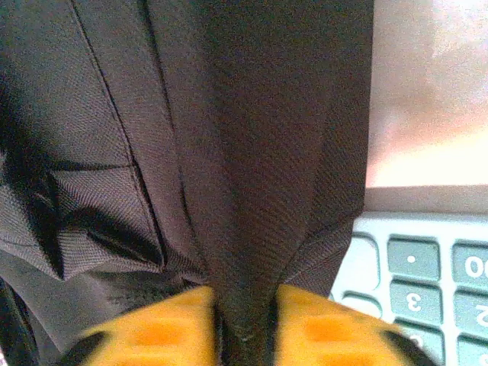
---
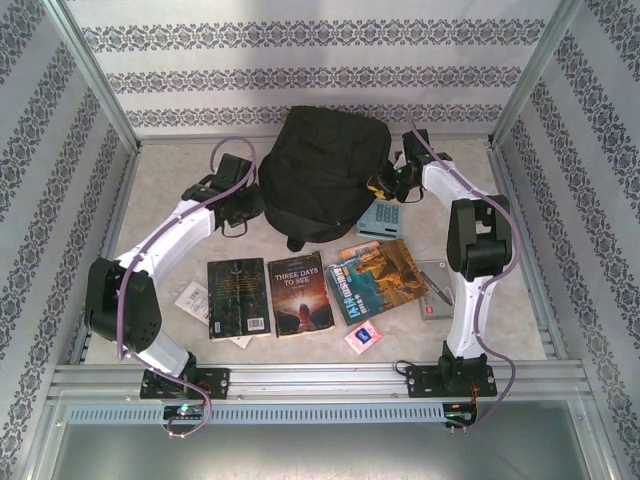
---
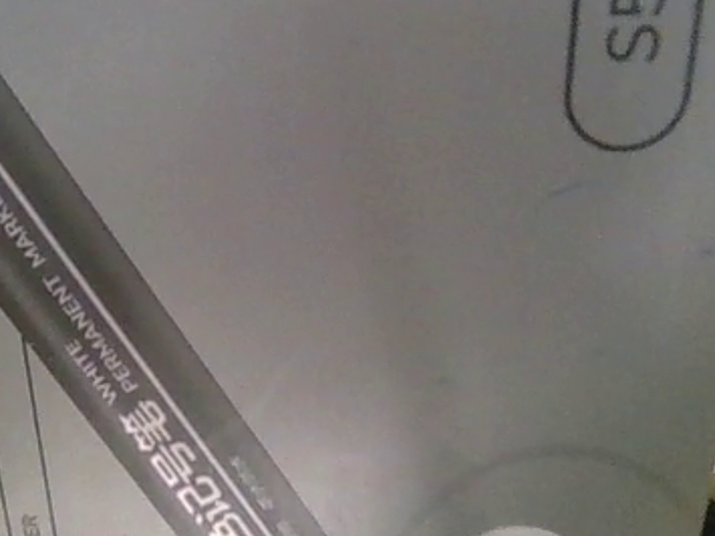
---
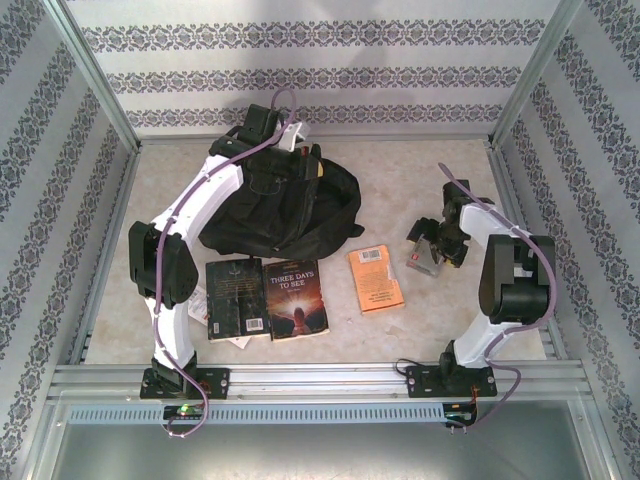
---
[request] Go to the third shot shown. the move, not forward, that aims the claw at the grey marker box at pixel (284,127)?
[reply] 1 millimeter right; 51 millimeters up
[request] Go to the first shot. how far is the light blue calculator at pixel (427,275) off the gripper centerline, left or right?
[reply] 74 millimeters right
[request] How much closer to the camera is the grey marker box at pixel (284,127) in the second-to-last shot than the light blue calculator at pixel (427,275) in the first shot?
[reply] 59 millimeters
